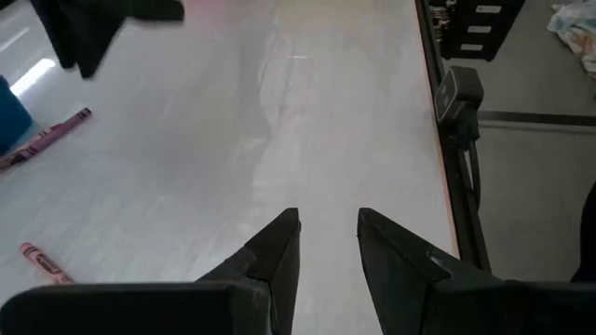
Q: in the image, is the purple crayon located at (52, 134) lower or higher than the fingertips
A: Higher
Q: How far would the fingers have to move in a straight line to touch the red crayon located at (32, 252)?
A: Approx. 10.6 in
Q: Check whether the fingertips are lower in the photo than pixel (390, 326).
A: No
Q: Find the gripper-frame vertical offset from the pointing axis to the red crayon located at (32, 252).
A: 3.5 in down
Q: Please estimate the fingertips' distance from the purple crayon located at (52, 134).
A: Approx. 13.6 in
